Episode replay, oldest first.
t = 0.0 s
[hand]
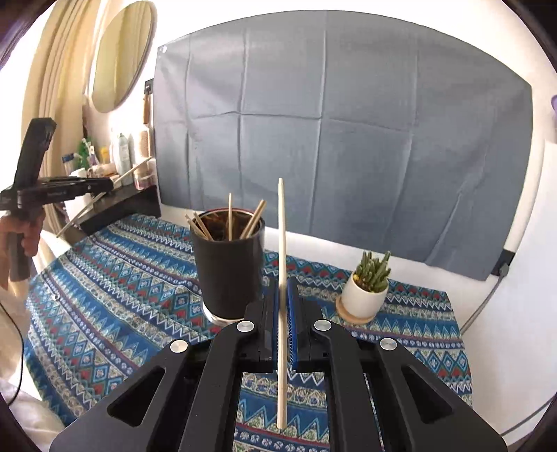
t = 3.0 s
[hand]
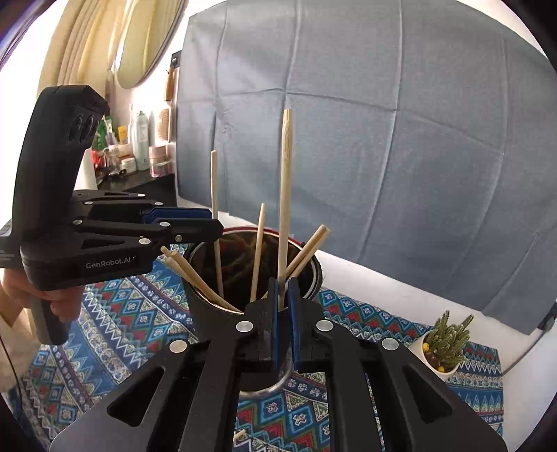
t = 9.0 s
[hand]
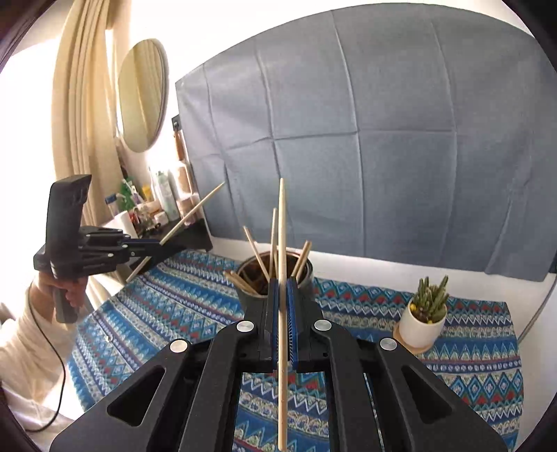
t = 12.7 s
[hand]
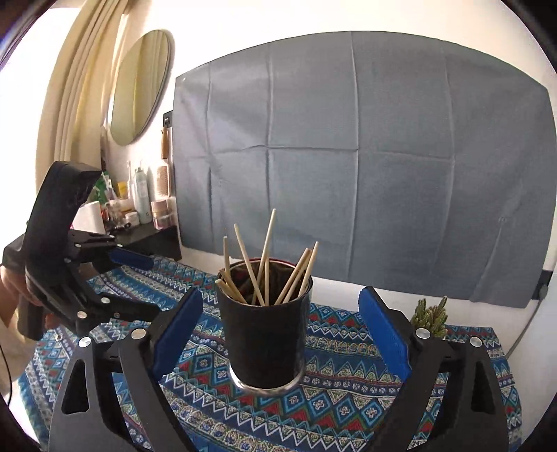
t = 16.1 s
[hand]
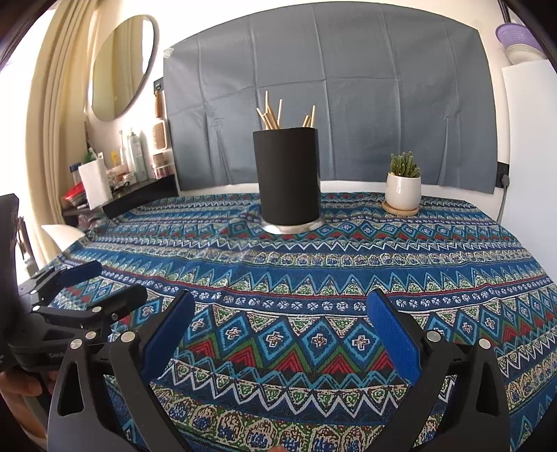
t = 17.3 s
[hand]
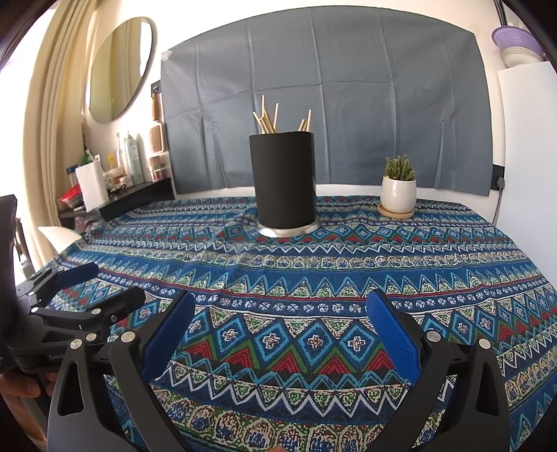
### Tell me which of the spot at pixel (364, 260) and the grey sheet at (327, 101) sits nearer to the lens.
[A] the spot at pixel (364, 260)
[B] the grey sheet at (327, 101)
[A] the spot at pixel (364, 260)

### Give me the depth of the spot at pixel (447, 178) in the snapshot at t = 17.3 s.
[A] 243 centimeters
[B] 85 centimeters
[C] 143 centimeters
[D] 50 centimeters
[D] 50 centimeters

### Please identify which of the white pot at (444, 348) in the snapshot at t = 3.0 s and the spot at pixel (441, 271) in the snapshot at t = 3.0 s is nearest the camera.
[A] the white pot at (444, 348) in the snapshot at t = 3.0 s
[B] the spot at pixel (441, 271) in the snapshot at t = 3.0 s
[A] the white pot at (444, 348) in the snapshot at t = 3.0 s

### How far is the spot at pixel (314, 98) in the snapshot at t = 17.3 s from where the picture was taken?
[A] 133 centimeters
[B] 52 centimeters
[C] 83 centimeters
[B] 52 centimeters

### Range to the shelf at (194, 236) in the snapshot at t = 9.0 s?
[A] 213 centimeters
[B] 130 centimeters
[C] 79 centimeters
[C] 79 centimeters

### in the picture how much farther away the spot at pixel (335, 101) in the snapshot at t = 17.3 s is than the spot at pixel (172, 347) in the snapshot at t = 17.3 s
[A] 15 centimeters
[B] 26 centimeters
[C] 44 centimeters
[C] 44 centimeters

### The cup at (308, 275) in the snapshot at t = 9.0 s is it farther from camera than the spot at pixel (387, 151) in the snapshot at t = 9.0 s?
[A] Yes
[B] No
[B] No

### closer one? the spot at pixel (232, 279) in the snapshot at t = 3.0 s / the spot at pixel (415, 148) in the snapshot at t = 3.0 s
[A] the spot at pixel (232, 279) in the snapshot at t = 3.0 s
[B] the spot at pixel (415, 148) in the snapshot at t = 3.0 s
[A] the spot at pixel (232, 279) in the snapshot at t = 3.0 s

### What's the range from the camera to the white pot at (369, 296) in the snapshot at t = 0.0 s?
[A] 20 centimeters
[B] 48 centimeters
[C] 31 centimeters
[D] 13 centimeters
[C] 31 centimeters

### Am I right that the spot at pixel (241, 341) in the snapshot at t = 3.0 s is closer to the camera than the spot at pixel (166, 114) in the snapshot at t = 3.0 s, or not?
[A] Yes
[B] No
[A] Yes

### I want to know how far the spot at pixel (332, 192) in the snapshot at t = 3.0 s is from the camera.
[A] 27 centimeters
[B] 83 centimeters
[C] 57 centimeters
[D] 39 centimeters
[D] 39 centimeters

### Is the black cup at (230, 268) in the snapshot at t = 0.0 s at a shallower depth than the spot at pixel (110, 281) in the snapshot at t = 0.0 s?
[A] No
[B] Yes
[B] Yes

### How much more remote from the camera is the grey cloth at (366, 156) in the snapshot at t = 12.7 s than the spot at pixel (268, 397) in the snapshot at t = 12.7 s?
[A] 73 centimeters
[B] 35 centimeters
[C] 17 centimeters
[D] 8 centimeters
[C] 17 centimeters

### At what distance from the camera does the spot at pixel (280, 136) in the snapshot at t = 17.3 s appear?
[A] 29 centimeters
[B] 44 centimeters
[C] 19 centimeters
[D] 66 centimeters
[A] 29 centimeters

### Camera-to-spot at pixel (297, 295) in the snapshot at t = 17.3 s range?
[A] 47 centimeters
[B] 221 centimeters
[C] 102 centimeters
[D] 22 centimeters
[D] 22 centimeters

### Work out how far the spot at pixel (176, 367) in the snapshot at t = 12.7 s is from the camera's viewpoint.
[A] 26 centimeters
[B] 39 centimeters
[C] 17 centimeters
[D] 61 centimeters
[A] 26 centimeters

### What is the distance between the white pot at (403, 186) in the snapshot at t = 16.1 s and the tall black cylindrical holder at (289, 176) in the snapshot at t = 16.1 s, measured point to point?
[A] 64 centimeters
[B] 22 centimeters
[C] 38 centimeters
[B] 22 centimeters

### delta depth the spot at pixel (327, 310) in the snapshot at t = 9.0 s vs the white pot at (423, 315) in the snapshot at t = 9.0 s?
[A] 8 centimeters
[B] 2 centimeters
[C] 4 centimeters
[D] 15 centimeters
[D] 15 centimeters

